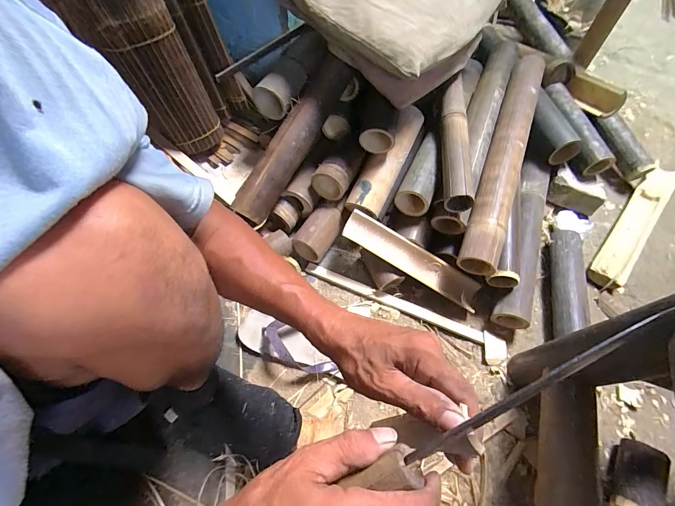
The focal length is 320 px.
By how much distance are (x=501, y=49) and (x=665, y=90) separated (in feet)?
2.224

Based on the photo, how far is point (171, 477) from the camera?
48.0cm

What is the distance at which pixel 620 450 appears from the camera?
0.513 meters

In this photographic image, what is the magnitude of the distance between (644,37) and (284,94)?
1417mm

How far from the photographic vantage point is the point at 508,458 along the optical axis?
1.734 feet

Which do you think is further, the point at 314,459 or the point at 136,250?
the point at 314,459

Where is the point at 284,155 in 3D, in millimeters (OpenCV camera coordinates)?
(-98, -180, 590)

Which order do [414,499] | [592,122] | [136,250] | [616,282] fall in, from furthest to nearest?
1. [592,122]
2. [616,282]
3. [414,499]
4. [136,250]

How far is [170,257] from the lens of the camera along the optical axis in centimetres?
17.5

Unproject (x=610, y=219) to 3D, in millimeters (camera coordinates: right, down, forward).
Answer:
(653, -80, 763)

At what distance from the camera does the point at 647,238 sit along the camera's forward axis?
707 millimetres

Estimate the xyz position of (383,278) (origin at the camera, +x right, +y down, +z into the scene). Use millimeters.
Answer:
(88, 48, 616)

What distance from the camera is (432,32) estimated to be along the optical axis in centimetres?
51.8

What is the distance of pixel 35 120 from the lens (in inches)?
5.16

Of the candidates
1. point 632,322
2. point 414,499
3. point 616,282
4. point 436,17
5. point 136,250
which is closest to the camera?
point 136,250

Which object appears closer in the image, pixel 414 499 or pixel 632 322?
pixel 414 499

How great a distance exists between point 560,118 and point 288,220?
0.646m

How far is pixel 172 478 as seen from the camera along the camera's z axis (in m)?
0.480

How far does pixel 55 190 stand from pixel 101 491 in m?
0.534

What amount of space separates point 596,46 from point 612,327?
35.25 inches

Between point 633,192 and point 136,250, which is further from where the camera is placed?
point 633,192

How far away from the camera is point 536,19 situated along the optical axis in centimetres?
89.6

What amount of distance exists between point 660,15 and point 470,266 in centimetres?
150.0
